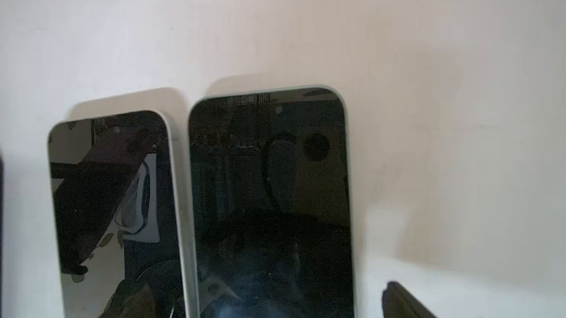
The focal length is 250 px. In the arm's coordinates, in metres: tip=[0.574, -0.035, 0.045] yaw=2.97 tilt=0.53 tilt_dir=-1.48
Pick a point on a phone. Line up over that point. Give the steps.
Phone: at (267, 141)
Going straight down, the gripper lands at: (270, 275)
Error right in the image ≈ -0.001 m
Error up in the image ≈ 0.055 m
Image right, in the arm's axes = (cos(yaw), sin(yaw)) = (cos(2.97), sin(2.97)) = (-0.985, 0.171)
Image up, in the arm's axes = (-sin(yaw), cos(yaw)) = (-0.171, -0.985)
Move = error right × image right + error up × image up = -0.001 × (-0.985, 0.171) + 0.055 × (-0.171, -0.985) = (-0.008, -0.054) m
Goal = tip + move = (0.574, -0.035) + (-0.008, -0.054) = (0.566, -0.089) m
Distance to move = √((-0.008)² + (-0.054)²) = 0.055 m
Lined up already (within 0.02 m)? 0.055 ≥ 0.02, so no
